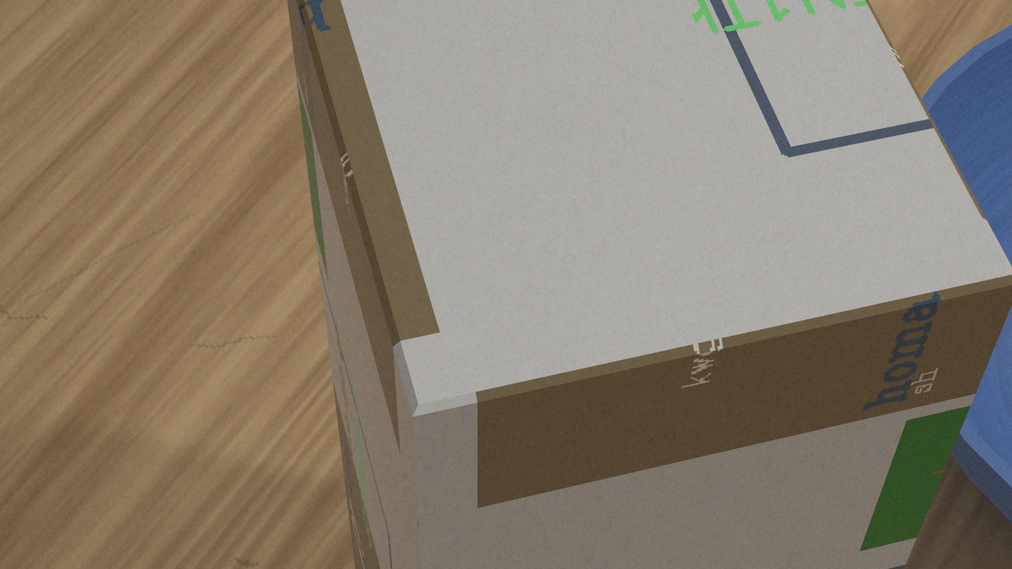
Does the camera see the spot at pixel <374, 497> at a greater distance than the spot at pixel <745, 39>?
yes
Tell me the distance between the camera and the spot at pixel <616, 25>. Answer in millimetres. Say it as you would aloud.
two hundred thirteen millimetres
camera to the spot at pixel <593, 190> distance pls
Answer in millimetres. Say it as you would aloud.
one hundred ninety-eight millimetres
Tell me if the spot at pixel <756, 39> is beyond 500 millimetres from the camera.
no
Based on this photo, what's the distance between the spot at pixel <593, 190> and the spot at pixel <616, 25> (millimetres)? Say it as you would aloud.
twenty-five millimetres
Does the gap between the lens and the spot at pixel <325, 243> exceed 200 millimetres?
yes
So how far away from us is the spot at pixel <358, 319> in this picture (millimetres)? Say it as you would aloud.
two hundred twenty-three millimetres
